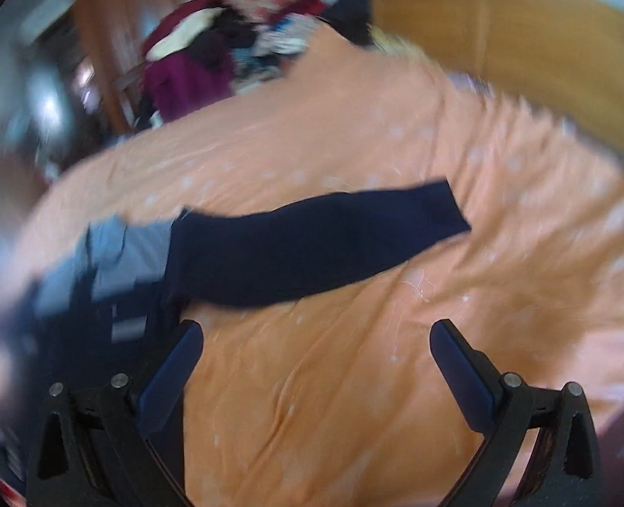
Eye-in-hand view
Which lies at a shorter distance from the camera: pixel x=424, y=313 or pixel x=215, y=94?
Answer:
pixel x=424, y=313
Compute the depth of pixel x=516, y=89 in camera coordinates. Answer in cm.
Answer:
50.3 centimetres
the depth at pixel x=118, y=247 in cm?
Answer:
47.8 centimetres
